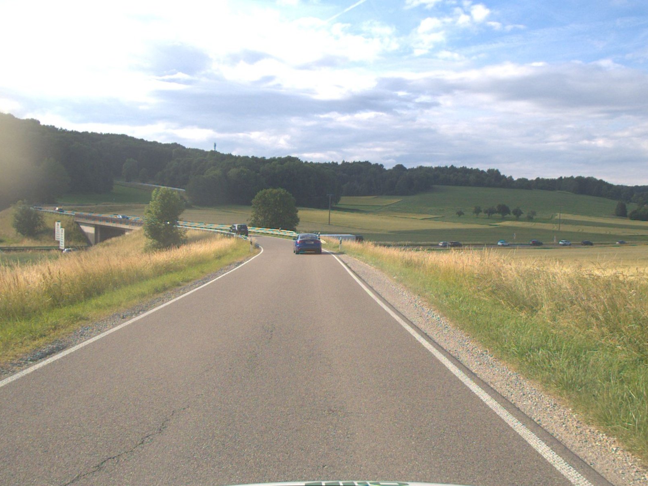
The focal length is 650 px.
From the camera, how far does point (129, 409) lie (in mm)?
5811

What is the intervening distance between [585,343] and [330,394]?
443 cm

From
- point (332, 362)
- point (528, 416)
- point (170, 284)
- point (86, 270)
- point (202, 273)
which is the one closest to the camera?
point (528, 416)

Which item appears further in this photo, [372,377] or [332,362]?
[332,362]

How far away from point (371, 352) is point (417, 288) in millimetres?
10622

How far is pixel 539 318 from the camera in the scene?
1328cm

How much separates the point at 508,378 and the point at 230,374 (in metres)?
3.16

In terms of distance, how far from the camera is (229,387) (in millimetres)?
6696

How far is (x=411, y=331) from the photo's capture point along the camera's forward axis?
10828 millimetres

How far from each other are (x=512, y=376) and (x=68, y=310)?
835 cm

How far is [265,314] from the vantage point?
12993 millimetres

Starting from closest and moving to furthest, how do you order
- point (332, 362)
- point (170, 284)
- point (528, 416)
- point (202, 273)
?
1. point (528, 416)
2. point (332, 362)
3. point (170, 284)
4. point (202, 273)

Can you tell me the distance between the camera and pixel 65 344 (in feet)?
31.8

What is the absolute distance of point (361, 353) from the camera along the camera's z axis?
8.68m

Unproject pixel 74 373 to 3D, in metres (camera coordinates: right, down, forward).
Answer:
(-2.80, 1.40, 7.34)

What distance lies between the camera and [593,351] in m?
8.84

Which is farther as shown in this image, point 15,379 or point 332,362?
point 332,362

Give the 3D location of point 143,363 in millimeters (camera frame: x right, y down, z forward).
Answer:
(-2196, 1396, 7948)

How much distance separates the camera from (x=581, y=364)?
7512 millimetres

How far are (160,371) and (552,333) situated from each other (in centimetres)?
587

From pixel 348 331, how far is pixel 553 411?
16.7ft

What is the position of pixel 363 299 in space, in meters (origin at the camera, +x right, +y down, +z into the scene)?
(0.98, 1.34, 16.16)

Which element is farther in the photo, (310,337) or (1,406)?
(310,337)
